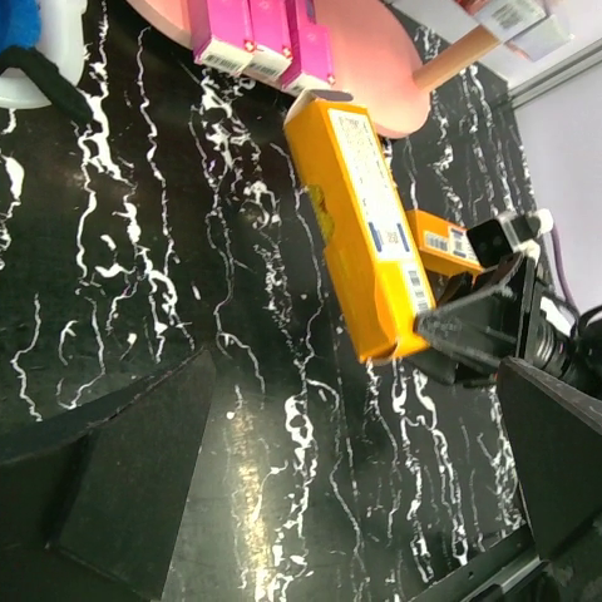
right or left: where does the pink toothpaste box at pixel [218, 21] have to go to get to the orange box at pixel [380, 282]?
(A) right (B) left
(A) right
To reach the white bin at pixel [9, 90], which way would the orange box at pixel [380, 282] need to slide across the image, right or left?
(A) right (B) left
(B) left
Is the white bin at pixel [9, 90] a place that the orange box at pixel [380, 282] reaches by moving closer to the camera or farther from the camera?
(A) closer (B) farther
(A) closer
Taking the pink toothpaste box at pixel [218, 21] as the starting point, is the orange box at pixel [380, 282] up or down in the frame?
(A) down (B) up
(A) down
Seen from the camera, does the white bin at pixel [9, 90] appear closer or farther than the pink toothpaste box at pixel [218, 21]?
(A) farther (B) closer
(B) closer
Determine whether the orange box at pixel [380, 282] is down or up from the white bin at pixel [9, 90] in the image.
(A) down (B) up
(A) down
